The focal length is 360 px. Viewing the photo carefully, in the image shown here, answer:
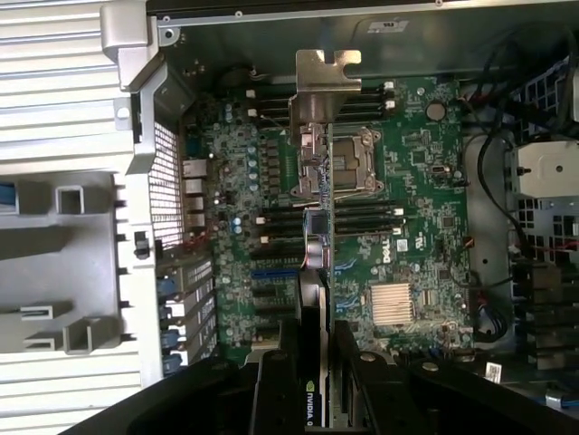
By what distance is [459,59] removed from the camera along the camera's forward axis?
1.168 feet

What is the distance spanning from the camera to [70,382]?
42.3 centimetres

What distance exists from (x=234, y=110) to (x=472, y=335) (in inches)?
14.39

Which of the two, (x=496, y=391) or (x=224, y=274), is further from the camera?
(x=224, y=274)

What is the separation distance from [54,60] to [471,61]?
1.524ft

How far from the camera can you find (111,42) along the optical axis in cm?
24.5

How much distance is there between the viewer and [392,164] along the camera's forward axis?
1.289 feet

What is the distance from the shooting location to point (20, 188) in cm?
37.6

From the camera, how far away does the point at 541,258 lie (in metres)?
0.365

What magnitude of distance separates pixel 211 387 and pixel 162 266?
0.188 meters

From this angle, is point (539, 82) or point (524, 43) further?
point (539, 82)

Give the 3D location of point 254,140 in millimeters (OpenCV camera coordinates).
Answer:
(-39, -88, 392)

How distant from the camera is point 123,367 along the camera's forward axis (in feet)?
1.385

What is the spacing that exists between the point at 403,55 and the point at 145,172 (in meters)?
0.263

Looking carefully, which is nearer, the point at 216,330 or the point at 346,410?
the point at 346,410

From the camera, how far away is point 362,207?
0.390m

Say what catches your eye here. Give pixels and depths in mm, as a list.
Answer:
- gpu (316, 273): 168 mm

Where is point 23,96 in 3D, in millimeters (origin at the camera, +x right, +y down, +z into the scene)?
(-313, -146, 415)
